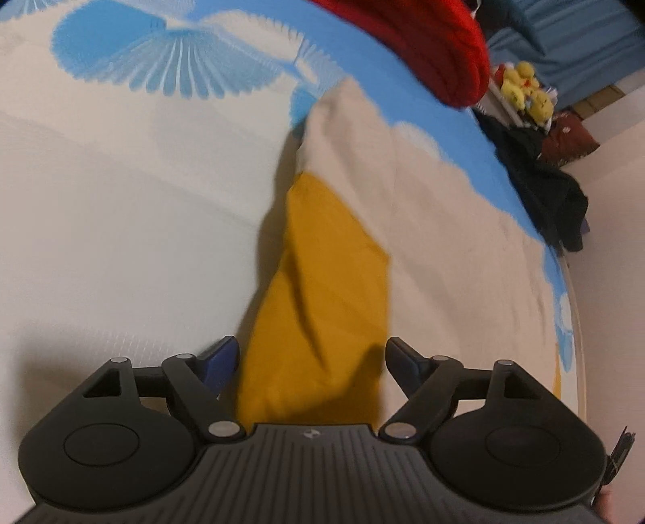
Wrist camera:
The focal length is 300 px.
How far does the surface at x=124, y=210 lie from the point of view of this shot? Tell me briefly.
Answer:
Estimated at 15.3 cm.
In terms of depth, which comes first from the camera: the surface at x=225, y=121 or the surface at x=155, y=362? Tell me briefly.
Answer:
It's the surface at x=155, y=362.
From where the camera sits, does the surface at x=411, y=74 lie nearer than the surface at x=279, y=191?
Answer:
no
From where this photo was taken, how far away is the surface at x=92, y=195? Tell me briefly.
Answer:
I'd estimate 14.1 cm.
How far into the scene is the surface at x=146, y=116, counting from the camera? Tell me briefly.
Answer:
Its depth is about 17.9 cm.
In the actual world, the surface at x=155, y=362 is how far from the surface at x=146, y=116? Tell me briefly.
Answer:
I get 17.5 cm.
